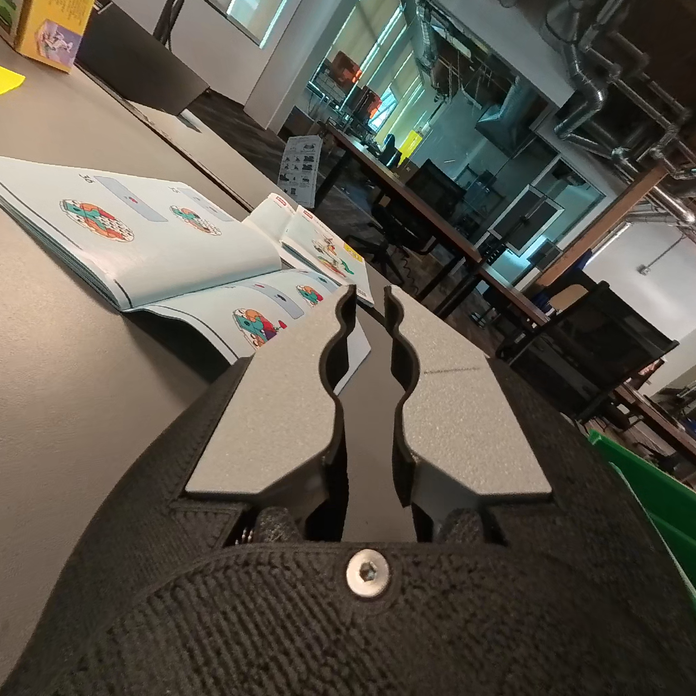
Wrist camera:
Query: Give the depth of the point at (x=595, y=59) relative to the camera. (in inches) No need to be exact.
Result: About 132 in.
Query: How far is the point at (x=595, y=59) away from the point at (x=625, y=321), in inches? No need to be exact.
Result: ~143 in
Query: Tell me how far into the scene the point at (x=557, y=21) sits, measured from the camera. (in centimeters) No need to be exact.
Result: 333 cm, roughly.
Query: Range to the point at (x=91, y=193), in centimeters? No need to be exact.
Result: The camera is 25 cm from the point at (x=91, y=193).
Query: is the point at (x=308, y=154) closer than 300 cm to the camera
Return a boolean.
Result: True
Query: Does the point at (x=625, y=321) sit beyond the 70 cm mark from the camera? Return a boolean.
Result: True
